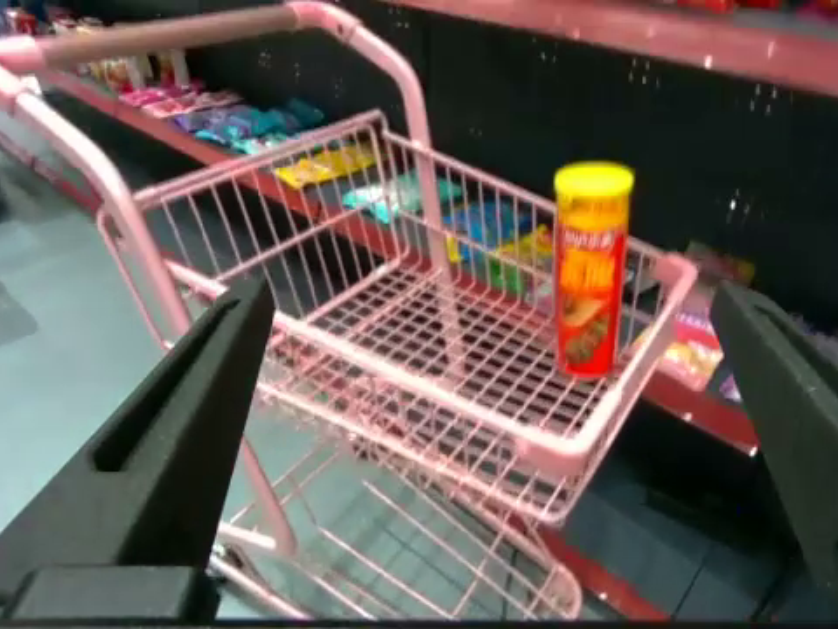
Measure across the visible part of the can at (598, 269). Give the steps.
Real size ≈ 6.1 cm
Edge pixels: (556, 269), (624, 269)
Apparent size = 624 - 556 = 68 px
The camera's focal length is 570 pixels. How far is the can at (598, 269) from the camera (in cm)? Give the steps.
Distance = focal length * real size / apparent size = 570 * 6.1 / 68 = 51.1 cm
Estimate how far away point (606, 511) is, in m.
1.035
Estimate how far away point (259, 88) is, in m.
1.520
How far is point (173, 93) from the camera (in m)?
1.509
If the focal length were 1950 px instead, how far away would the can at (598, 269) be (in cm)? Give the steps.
Distance = focal length * real size / apparent size = 1950 * 6.1 / 68 = 174.9 cm
